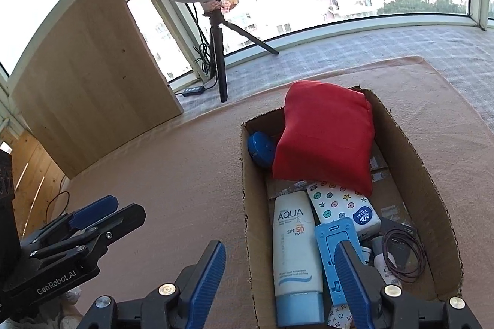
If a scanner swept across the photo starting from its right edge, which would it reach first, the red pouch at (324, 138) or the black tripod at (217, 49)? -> the red pouch
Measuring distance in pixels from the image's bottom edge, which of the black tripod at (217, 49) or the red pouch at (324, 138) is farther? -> the black tripod
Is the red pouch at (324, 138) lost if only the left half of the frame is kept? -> yes
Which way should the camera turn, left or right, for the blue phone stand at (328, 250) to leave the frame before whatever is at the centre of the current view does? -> left
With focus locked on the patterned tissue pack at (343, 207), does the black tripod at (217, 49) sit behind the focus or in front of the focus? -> behind the focus
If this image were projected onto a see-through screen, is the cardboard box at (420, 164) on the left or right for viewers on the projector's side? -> right
